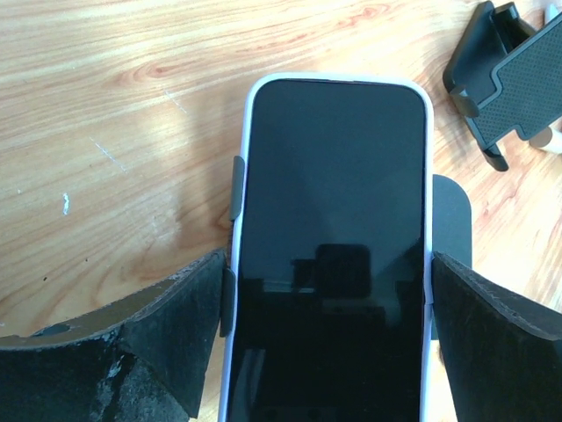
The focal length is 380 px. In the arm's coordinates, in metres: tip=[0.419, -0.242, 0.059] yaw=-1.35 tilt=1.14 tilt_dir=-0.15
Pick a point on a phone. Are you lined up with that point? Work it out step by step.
Phone: pixel (327, 346)
Spot straight below the gripper: (329, 259)
Error right in the image ≈ -0.007 m
Error up in the image ≈ -0.031 m
Image right, in the arm's axes = (cos(yaw), sin(yaw)) = (cos(-1.35), sin(-1.35)) = (0.219, -0.976)
Image up, in the arm's axes = (-sin(yaw), cos(yaw)) = (0.976, 0.219)
Move = error right · image right + error up · image up = -0.007 · (0.219, -0.976) + (-0.031) · (0.976, 0.219) = (-0.032, 0.000) m
New position = tip + move = (0.419, -0.242) + (-0.032, 0.000) = (0.387, -0.242) m
Length of the move = √((-0.032)² + 0.000²) = 0.032 m
Lined up (within 0.02 m)? 0.032 ≥ 0.02, so no
